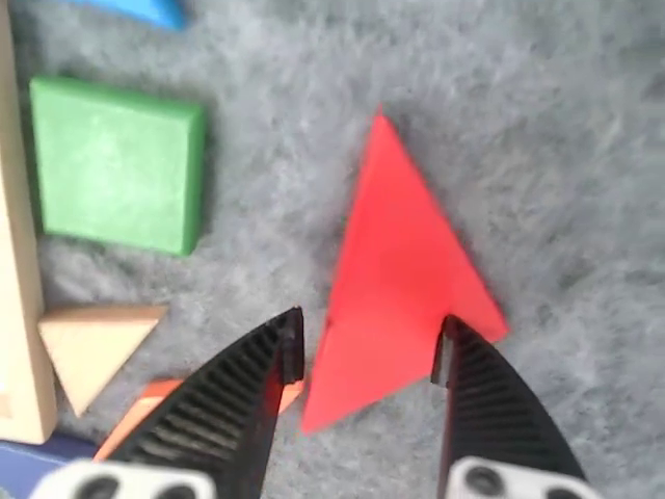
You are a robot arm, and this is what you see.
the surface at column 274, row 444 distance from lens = 0.15 m
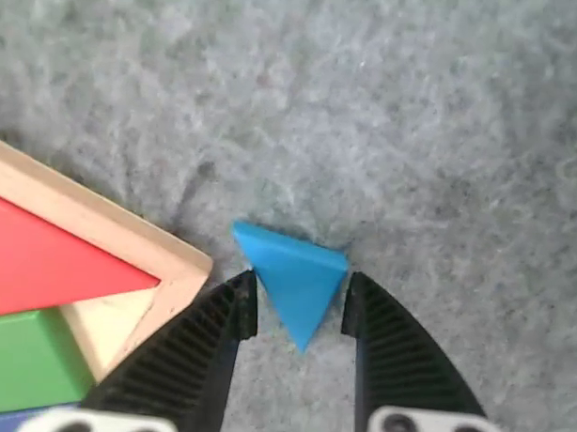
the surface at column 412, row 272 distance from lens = 0.14 m
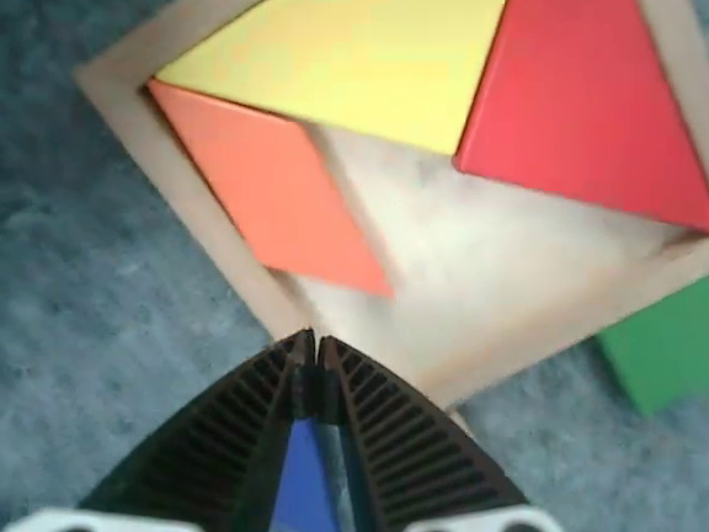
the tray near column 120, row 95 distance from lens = 0.13 m
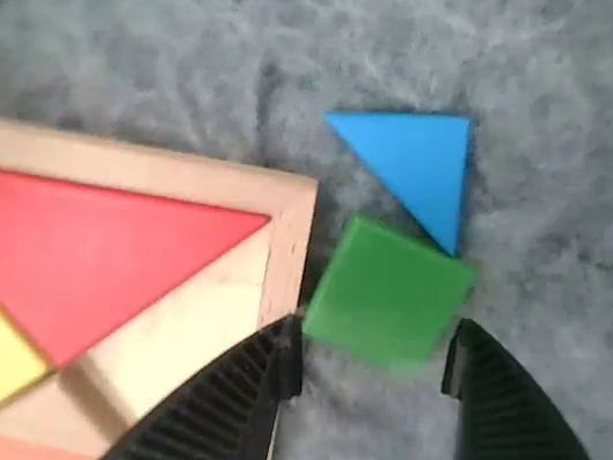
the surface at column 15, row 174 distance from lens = 0.13 m
